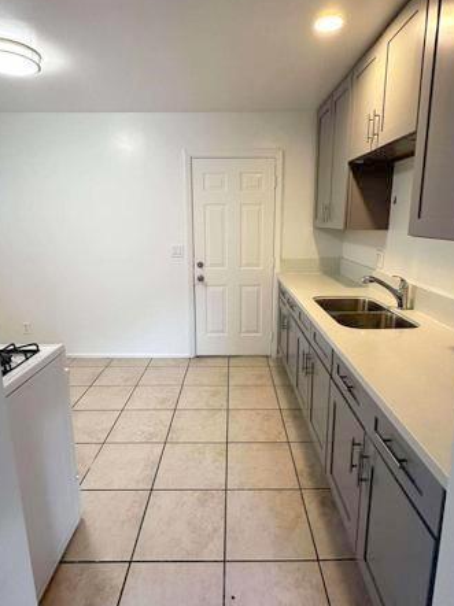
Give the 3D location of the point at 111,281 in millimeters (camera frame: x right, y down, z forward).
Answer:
(-1212, -237, 3571)

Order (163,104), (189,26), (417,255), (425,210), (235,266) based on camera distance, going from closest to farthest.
(425,210), (189,26), (417,255), (163,104), (235,266)

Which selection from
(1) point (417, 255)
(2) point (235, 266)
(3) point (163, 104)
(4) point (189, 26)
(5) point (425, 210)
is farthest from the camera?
(2) point (235, 266)

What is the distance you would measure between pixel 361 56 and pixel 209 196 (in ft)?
5.65

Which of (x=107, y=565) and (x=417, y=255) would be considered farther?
(x=417, y=255)

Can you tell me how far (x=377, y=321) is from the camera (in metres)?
2.15

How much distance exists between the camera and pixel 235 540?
5.33 ft

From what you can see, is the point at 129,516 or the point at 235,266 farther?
the point at 235,266

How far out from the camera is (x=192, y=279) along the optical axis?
139 inches

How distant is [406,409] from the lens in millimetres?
1011

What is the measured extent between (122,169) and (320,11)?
226 centimetres

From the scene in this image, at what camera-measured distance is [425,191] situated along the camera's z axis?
1360 mm

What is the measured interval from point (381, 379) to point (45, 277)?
11.3 feet

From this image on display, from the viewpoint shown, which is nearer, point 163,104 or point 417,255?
point 417,255

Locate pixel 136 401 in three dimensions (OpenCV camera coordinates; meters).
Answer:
(-0.76, 0.81, 2.89)

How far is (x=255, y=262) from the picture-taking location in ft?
11.4

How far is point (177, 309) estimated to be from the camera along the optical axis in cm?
362

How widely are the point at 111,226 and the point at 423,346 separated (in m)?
2.97

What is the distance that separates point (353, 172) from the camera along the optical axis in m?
2.32

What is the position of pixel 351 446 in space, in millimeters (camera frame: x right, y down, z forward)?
(512, 581, 1406)

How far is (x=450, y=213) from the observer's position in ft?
3.99

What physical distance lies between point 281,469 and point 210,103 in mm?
2908

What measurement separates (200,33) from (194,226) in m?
1.76
